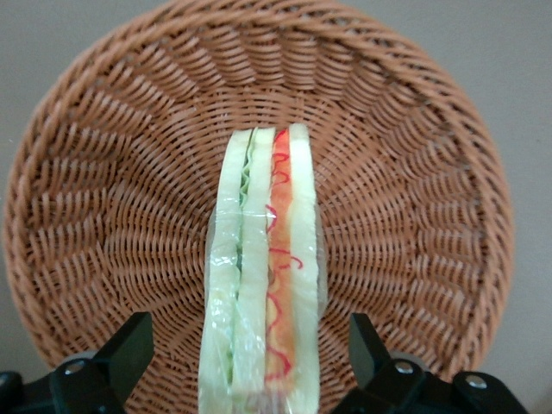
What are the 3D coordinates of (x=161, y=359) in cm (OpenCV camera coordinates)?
(-8.8, 11.1, 25.0)

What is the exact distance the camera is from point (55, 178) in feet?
0.648

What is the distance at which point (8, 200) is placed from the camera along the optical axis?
0.189 metres

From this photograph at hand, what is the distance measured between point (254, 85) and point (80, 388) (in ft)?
0.595

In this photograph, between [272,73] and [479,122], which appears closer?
[479,122]

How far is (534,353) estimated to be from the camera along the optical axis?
26.0 cm

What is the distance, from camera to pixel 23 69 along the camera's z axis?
22.6 centimetres

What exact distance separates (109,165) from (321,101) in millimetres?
146

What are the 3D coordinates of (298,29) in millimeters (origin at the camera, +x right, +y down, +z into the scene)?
(10, -93, 170)

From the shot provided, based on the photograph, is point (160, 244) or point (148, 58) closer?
point (148, 58)

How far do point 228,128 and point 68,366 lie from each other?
6.27 inches

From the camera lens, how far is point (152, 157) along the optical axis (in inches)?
8.86

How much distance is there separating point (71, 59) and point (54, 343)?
0.611ft

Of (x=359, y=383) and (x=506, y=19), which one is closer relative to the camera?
(x=359, y=383)

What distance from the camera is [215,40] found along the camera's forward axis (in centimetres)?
18.0

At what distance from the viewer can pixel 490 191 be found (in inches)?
7.01

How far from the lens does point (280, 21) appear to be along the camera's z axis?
0.168 m

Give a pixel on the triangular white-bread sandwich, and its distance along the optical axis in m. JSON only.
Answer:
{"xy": [263, 276], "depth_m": 0.139}
